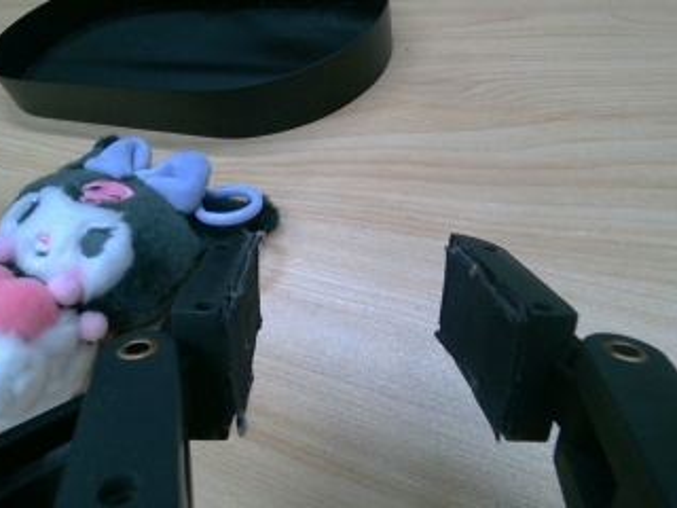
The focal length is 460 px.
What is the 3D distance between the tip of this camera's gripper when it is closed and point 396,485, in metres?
0.06

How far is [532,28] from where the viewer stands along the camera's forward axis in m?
0.27

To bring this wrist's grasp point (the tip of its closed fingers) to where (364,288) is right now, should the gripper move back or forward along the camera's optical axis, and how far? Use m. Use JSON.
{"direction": "forward", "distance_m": 0.060}

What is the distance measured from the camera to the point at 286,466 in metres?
0.14

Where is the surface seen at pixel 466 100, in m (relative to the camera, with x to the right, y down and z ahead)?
(0.064, -0.077, 0.235)

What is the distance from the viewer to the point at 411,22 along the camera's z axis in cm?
29.5

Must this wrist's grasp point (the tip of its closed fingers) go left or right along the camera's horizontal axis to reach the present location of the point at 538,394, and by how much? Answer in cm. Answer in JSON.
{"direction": "right", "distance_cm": 3.0}

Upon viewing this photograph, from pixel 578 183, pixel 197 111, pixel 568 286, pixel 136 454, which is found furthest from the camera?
pixel 197 111

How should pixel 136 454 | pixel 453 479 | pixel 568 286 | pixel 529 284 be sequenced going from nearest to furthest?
pixel 136 454
pixel 529 284
pixel 453 479
pixel 568 286

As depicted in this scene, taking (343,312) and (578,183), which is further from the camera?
(578,183)

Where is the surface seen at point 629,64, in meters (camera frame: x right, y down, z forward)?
(0.142, -0.093, 0.231)

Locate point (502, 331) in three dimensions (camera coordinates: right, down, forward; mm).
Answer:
(28, 13, 80)

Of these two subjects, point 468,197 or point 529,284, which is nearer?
point 529,284

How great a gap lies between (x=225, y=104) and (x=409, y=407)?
0.17 meters

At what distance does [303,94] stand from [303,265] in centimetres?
9.6

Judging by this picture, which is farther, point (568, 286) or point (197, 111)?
point (197, 111)

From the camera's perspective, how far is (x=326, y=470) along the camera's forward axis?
0.442ft

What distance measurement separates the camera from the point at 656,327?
14.7cm

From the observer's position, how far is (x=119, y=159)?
175mm

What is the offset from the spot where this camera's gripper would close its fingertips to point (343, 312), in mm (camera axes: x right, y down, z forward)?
(-1, 15, 55)

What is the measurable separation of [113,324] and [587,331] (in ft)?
0.51

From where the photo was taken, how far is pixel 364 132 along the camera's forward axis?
232 mm

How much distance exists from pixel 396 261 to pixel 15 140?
268 millimetres

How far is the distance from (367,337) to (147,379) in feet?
0.35

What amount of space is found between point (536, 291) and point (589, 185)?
13.0 cm

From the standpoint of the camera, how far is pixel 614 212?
0.18 m

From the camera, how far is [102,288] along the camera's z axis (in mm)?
145
